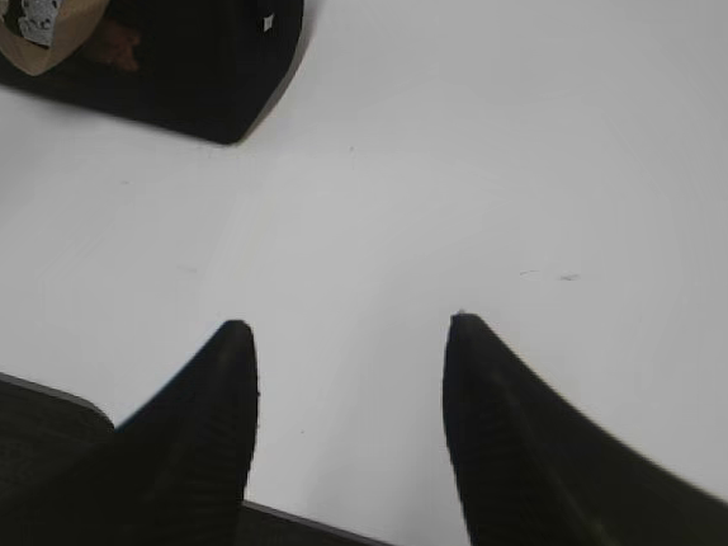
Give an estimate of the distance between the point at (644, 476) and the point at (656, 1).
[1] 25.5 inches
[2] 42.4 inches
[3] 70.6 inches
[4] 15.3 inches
1
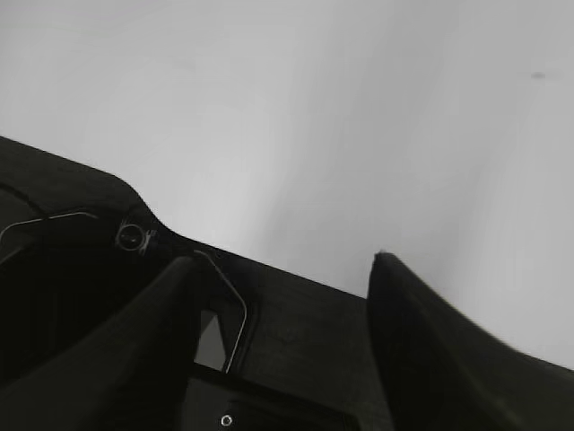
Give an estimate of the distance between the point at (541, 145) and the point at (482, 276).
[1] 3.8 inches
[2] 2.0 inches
1
